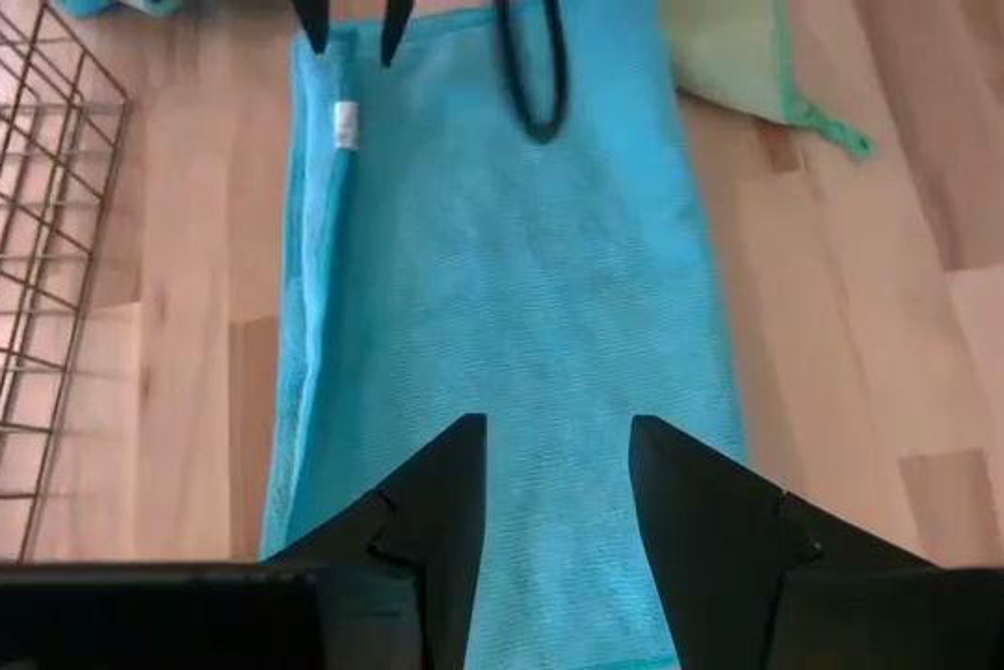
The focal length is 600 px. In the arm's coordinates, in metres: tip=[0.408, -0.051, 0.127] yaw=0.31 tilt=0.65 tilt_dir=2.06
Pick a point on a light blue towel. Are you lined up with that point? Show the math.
Light blue towel: pixel (499, 289)
Spot straight below the gripper: (586, 484)
Offset right in the image ≈ -0.035 m
Offset up in the image ≈ 0.083 m
Image right, in the arm's axes = (cos(yaw), sin(yaw)) = (cos(0.31), sin(0.31)) = (0.952, 0.305)
Image up, in the arm's axes = (-sin(yaw), cos(yaw)) = (-0.305, 0.952)
Move = offset right × image right + offset up × image up = -0.035 × (0.952, 0.305) + 0.083 × (-0.305, 0.952) = (-0.059, 0.068) m
New position = tip + move = (0.408, -0.051) + (-0.059, 0.068) = (0.349, 0.017) m
Length of the move = √((-0.059)² + 0.068²) = 0.090 m
Lined up (within 0.02 m)? 0.090 ≥ 0.02, so no
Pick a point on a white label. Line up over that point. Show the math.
White label: pixel (346, 108)
Spot straight below the gripper: (586, 484)
Offset right in the image ≈ -0.101 m
Offset up in the image ≈ 0.164 m
Image right, in the arm's axes = (cos(yaw), sin(yaw)) = (cos(0.31), sin(0.31)) = (0.952, 0.305)
Image up, in the arm's axes = (-sin(yaw), cos(yaw)) = (-0.305, 0.952)
Move = offset right × image right + offset up × image up = -0.101 × (0.952, 0.305) + 0.164 × (-0.305, 0.952) = (-0.146, 0.125) m
New position = tip + move = (0.408, -0.051) + (-0.146, 0.125) = (0.262, 0.074) m
Length of the move = √((-0.146)² + 0.125²) = 0.192 m
Lined up to begin with (within 0.02 m)? 0.192 ≥ 0.02, so no
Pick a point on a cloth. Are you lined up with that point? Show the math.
Cloth: pixel (726, 34)
Spot straight below the gripper: (586, 484)
Offset right in the image ≈ 0.072 m
Offset up in the image ≈ 0.205 m
Image right, in the arm's axes = (cos(yaw), sin(yaw)) = (cos(0.31), sin(0.31)) = (0.952, 0.305)
Image up, in the arm's axes = (-sin(yaw), cos(yaw)) = (-0.305, 0.952)
Move = offset right × image right + offset up × image up = 0.072 × (0.952, 0.305) + 0.205 × (-0.305, 0.952) = (0.006, 0.217) m
New position = tip + move = (0.408, -0.051) + (0.006, 0.217) = (0.414, 0.166) m
Length of the move = √(0.006² + 0.217²) = 0.217 m
Lined up (within 0.02 m)? 0.217 ≥ 0.02, so no
